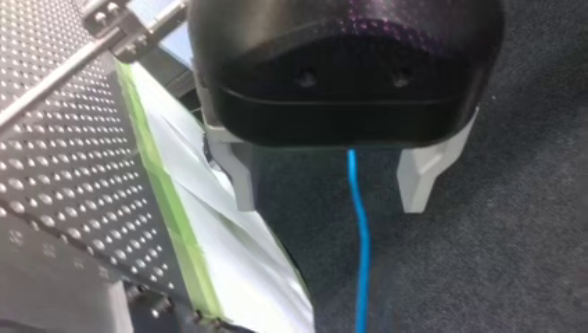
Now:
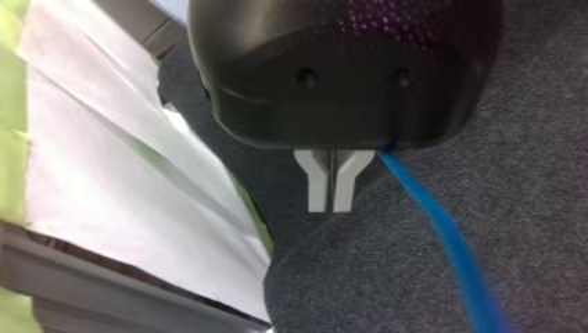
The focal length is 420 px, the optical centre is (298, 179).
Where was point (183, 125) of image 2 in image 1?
[227, 183]
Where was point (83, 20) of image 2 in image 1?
[159, 103]
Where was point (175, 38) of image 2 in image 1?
[192, 81]
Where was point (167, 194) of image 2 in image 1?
[253, 264]
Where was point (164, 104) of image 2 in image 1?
[210, 163]
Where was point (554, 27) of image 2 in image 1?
[539, 143]
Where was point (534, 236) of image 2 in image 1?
[527, 304]
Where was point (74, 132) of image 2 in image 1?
[207, 230]
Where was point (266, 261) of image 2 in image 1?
[310, 307]
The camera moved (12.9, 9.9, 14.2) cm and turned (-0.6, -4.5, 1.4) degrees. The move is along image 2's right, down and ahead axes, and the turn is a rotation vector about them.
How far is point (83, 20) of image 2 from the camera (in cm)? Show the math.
Match in image 1: (159, 103)
Lens distortion: small
Without the rotation = (159, 103) rotated by (0.6, 4.5, -1.4) degrees = (193, 103)
Shift in x = 193 - 83 = 110 px
Pixels from centre = 193 - 298 = -105 px
Depth = (focal length * move right - pixels from centre * move ahead) / shift = (420 * 12.9 - (-105) * 14.2) / 110 = (5418 - (-1491)) / 110 = 6909 / 110 = 62.8 cm
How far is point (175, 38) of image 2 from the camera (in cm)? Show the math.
Match in image 1: (192, 81)
Lens distortion: small
Without the rotation = (192, 81) rotated by (0.6, 4.5, -1.4) degrees = (224, 80)
Shift in x = 224 - 175 = 49 px
Pixels from centre = 224 - 298 = -74 px
Depth = (focal length * move right - pixels from centre * move ahead) / shift = (420 * 12.9 - (-74) * 14.2) / 49 = (5418 - (-1050.8)) / 49 = 6468.8 / 49 = 132.0 cm
